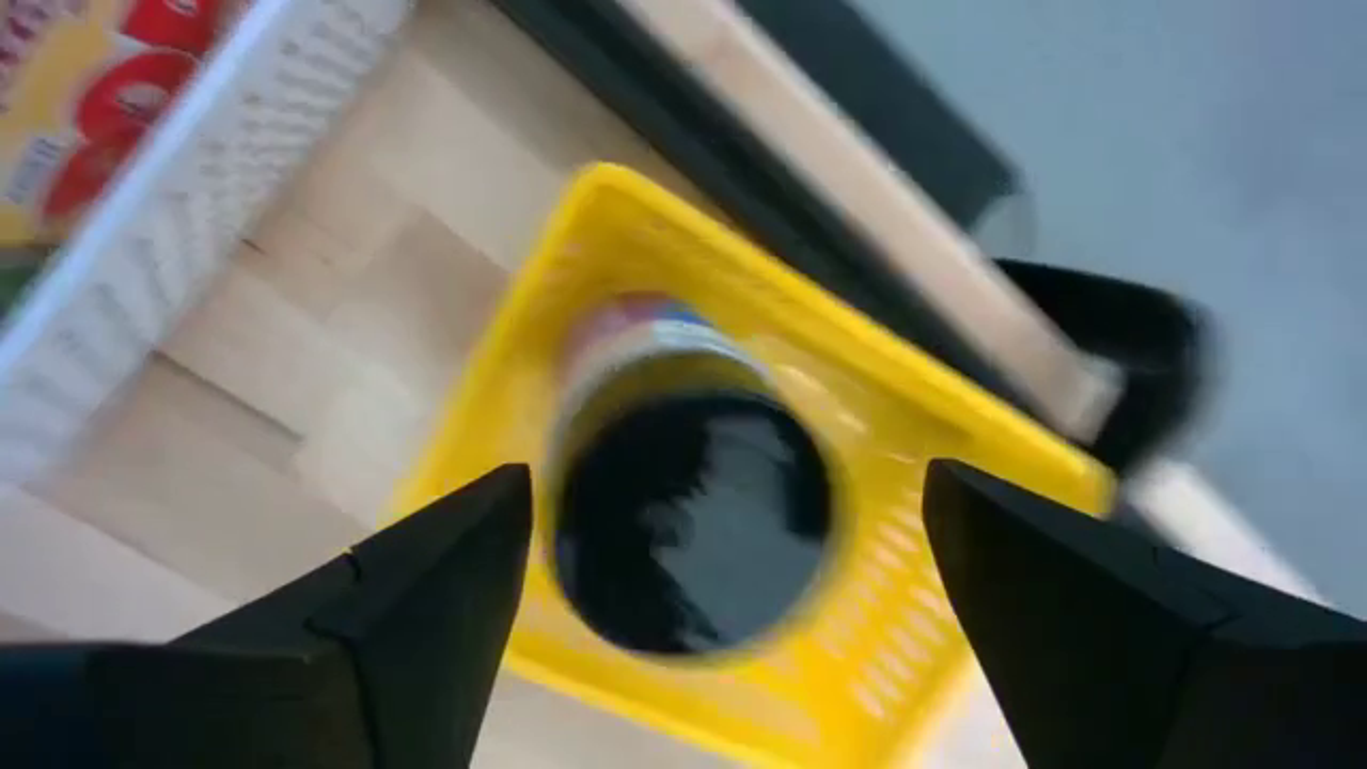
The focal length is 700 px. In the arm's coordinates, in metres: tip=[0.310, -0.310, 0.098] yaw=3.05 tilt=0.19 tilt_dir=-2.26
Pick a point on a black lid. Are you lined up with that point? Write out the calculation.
Black lid: at (688, 513)
Where the gripper would land: (746, 500)
Gap right in the image ≈ -0.010 m
Gap up in the image ≈ 0.004 m
Image right, in the arm's axes = (cos(yaw), sin(yaw)) = (cos(3.05), sin(3.05)) = (-0.996, 0.091)
Image up, in the arm's axes = (-sin(yaw), cos(yaw)) = (-0.091, -0.996)
Move = gap right · image right + gap up · image up = -0.010 · (-0.996, 0.091) + 0.004 · (-0.091, -0.996) = (0.010, -0.005) m
Goal = tip + move = (0.310, -0.310) + (0.010, -0.005) = (0.320, -0.315) m
Distance to move = √(0.010² + (-0.005)²) = 0.011 m
Lined up (within 0.02 m)? 0.011 < 0.02, so yes
